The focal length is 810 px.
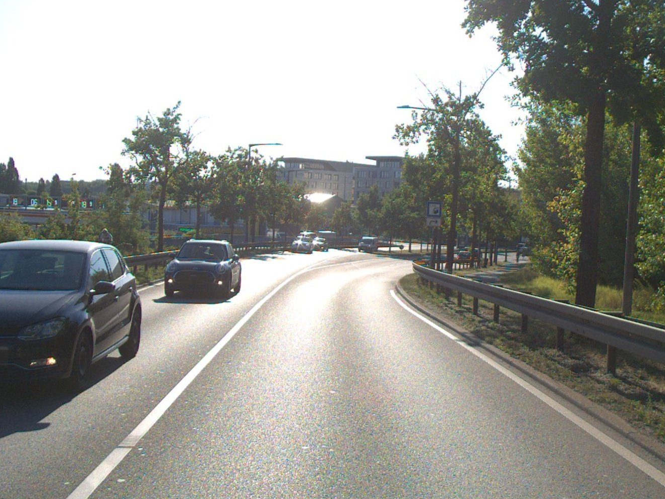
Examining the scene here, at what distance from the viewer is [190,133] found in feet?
124

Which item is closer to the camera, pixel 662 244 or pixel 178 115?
pixel 662 244

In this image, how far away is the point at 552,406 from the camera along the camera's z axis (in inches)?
302

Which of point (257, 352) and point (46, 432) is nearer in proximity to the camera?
point (46, 432)

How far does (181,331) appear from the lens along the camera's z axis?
45.0 ft

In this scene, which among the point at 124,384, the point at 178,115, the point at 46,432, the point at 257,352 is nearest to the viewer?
the point at 46,432

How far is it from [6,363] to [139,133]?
88.2 ft

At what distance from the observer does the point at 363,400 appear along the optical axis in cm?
791

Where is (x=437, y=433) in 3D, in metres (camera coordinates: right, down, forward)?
(0.86, 1.43, 6.63)

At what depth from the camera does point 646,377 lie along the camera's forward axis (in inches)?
362

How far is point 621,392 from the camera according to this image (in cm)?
804

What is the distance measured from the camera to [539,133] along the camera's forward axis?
3415 centimetres

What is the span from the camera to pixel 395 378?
9220 millimetres

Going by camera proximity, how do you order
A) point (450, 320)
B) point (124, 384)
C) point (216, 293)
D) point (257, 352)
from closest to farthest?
1. point (124, 384)
2. point (257, 352)
3. point (450, 320)
4. point (216, 293)

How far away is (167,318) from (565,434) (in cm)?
1034

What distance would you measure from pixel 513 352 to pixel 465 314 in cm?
589

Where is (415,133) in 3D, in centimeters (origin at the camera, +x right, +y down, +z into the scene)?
(244, -326, 2385)

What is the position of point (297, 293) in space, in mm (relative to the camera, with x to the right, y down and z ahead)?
(-1010, 1219, 23871)

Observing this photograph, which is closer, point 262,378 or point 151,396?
point 151,396

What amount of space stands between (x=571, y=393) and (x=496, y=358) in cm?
268

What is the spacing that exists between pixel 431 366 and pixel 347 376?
1.34 m

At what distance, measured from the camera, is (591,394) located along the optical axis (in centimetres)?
803

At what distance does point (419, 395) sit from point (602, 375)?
244cm
